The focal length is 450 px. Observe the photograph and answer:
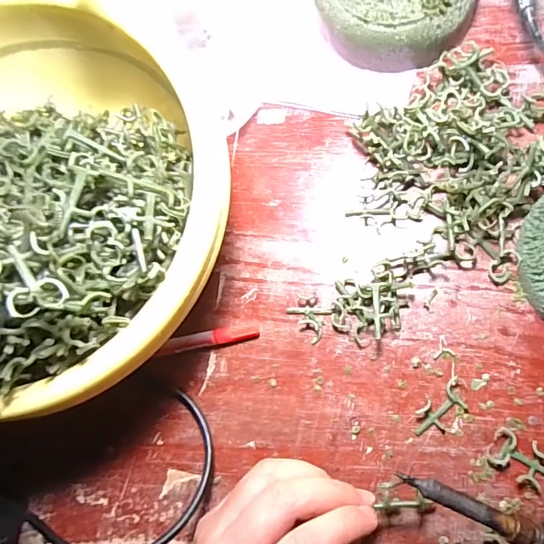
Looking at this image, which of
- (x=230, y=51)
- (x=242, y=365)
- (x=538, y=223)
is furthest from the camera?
(x=230, y=51)

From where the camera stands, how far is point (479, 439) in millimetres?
247

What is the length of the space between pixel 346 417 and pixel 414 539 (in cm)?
8.0

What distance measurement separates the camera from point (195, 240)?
22.7cm

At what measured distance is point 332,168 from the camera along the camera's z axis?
303mm

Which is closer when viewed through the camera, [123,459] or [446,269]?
[446,269]

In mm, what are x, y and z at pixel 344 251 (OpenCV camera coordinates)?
(49, -13, 289)

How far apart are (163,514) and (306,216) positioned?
0.684ft

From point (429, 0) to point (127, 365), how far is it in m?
0.273

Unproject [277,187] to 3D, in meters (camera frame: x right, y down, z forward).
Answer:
(0.007, -0.057, 0.310)

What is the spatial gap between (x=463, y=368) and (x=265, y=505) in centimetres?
13.8

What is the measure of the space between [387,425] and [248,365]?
9.5 centimetres

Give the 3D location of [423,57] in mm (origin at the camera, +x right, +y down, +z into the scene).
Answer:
(101, -141, 289)

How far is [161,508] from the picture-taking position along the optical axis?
0.938ft

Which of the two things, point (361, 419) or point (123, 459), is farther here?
point (123, 459)

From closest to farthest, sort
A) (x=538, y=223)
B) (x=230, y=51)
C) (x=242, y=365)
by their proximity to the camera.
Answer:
(x=538, y=223)
(x=242, y=365)
(x=230, y=51)

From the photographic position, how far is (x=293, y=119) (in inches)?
12.44

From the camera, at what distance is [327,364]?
27.7cm

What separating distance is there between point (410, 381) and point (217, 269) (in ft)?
0.474

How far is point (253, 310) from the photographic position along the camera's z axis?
0.976 ft

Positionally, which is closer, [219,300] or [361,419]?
[361,419]

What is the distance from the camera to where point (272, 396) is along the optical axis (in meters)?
0.283

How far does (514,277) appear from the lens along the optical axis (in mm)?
259
